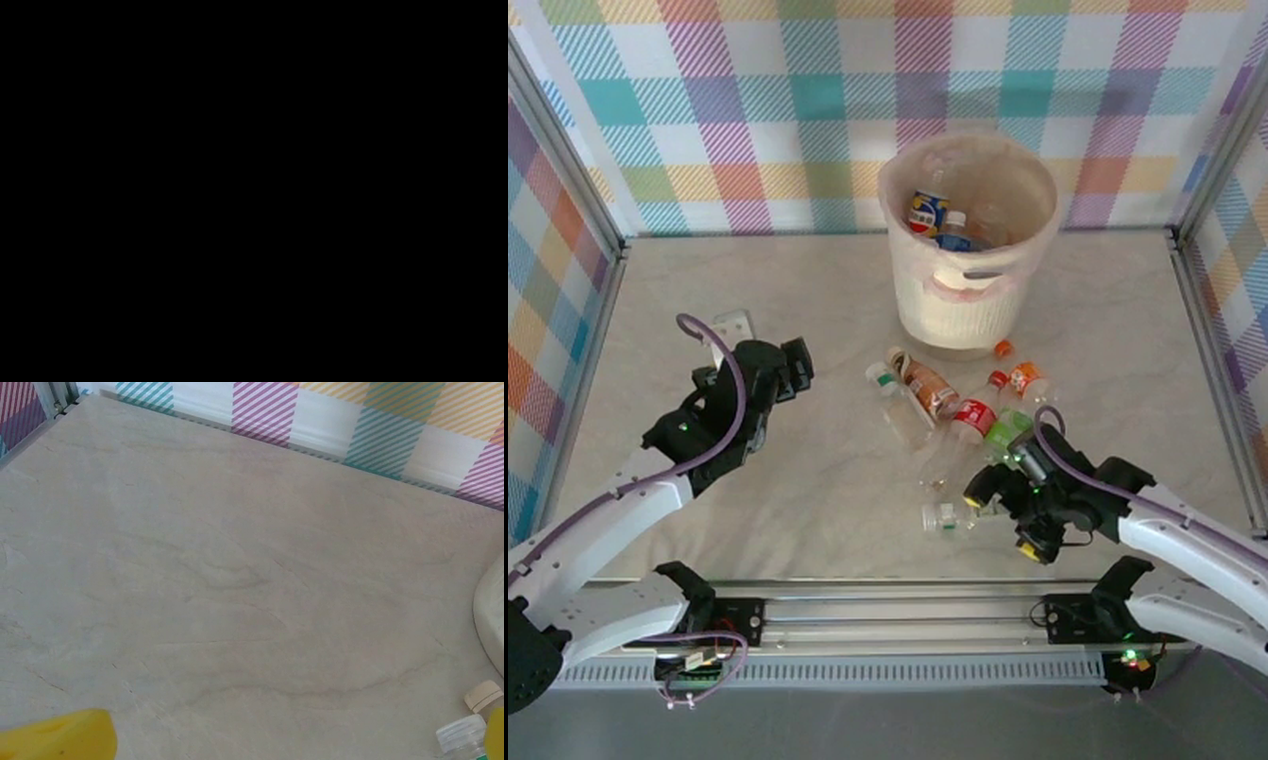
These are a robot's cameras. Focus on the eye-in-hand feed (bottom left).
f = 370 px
fingertips → the small white-capped bottle at 464,746: 25 centimetres.
